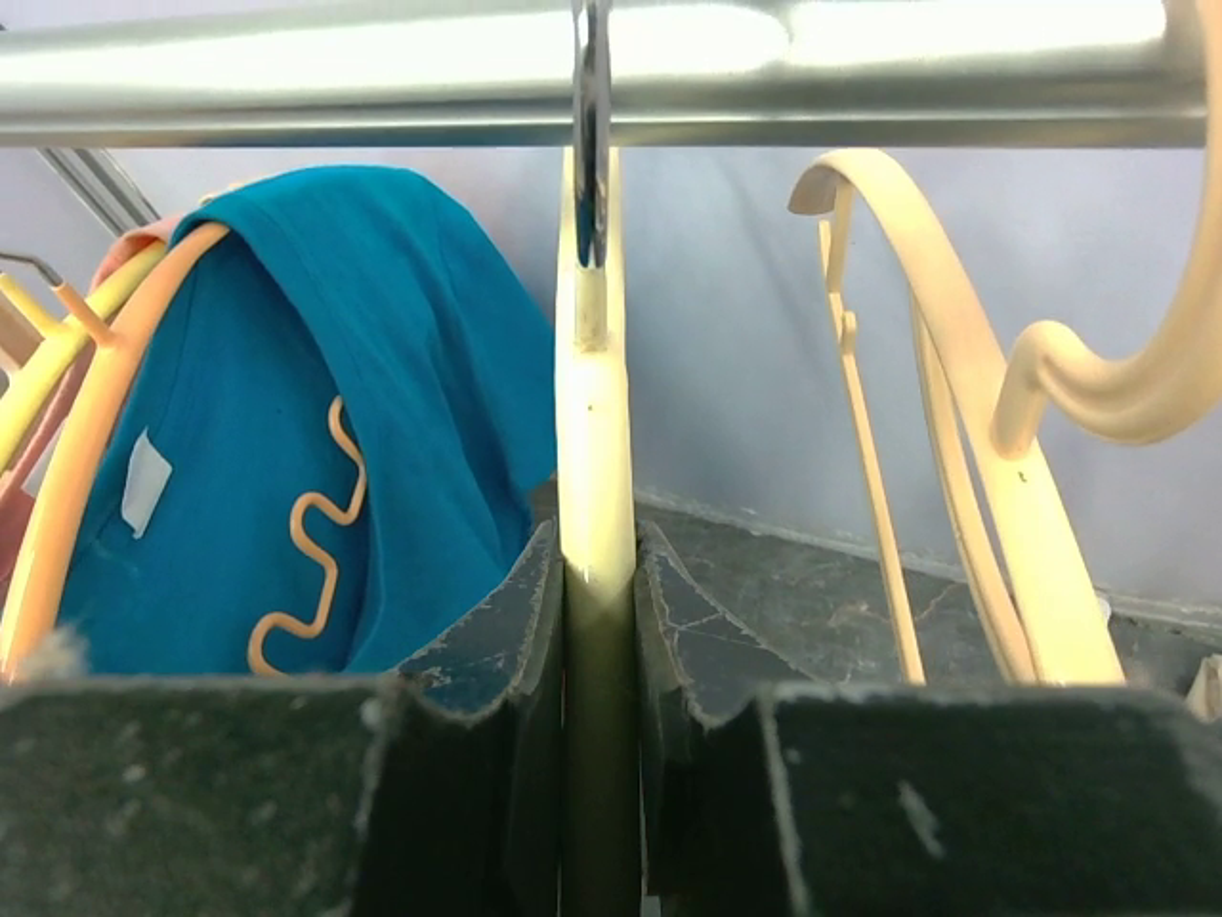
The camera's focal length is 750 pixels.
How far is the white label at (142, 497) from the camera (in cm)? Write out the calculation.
Physical span: about 2.6 cm
Endpoints: (133, 533), (154, 450)
Span in pixels = sqrt((154 - 133)^2 + (533 - 450)^2) = 86 px
Distance from the camera = focal length * physical span / span in pixels = 750 * 2.6 / 86 = 22.7 cm
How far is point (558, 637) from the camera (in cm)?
9.8
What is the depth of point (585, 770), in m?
0.10
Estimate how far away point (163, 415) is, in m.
0.23
